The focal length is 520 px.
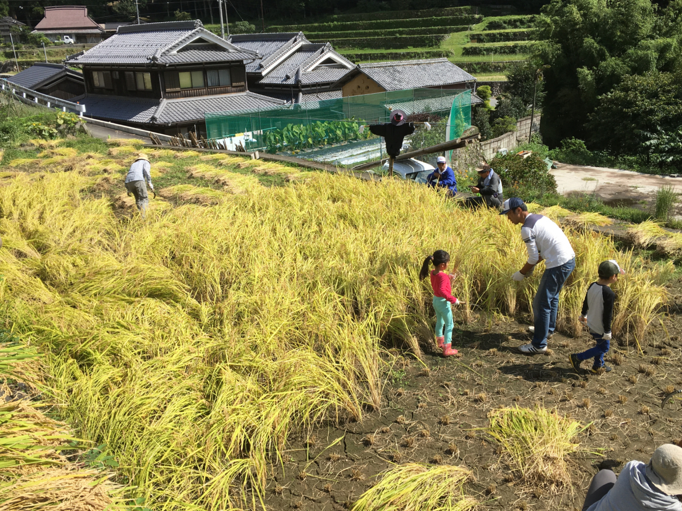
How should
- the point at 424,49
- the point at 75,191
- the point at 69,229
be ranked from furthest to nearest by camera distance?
1. the point at 424,49
2. the point at 75,191
3. the point at 69,229

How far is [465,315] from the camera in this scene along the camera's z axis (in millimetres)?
5216

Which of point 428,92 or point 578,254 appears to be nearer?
point 578,254

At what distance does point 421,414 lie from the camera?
150 inches

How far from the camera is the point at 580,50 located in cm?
2372

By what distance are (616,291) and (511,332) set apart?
1.12 meters

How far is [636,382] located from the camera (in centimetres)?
424

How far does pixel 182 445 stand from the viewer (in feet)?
10.2

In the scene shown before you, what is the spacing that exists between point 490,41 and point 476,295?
54.2m

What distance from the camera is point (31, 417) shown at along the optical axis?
2.96 m

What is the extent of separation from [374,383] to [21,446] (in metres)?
2.25

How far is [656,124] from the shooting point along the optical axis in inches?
751

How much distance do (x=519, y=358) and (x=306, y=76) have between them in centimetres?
3004

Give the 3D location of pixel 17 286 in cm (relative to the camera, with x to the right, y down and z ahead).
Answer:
(-305, 29, 494)

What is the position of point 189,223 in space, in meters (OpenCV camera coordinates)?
(-1.87, -0.39, 6.47)

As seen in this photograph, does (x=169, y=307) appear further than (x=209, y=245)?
No

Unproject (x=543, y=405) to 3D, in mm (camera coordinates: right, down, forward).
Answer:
(1489, 1106, 3837)

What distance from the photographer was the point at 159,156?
1395 cm

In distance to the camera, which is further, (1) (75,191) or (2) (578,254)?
(1) (75,191)

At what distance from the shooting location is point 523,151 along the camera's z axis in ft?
48.0

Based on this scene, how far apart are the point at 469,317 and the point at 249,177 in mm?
6577

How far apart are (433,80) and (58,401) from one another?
3068cm

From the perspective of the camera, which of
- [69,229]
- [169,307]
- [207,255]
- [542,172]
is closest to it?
[169,307]
